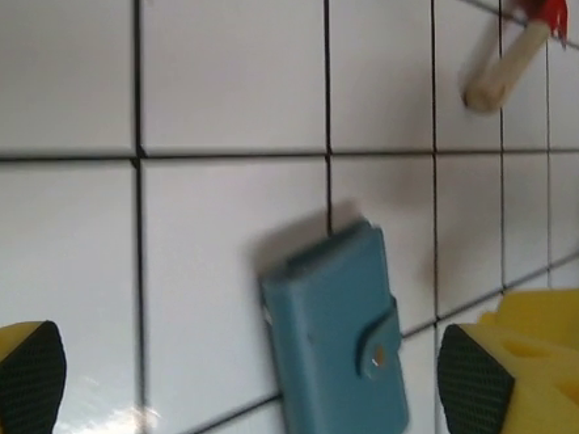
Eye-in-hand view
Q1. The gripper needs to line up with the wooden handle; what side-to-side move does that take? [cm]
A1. right: 14.8 centimetres

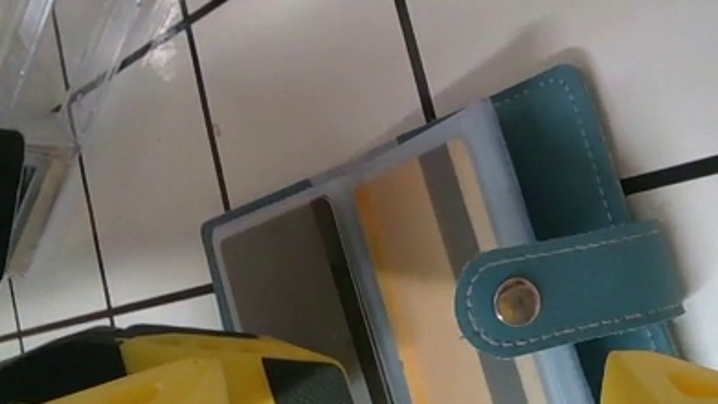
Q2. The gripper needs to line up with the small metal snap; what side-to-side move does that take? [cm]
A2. right: 2.4 centimetres

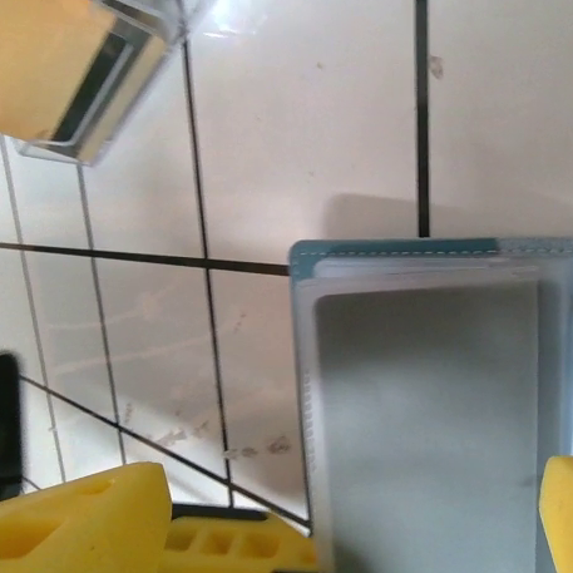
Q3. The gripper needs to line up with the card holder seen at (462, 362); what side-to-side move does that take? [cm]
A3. right: 2.5 centimetres

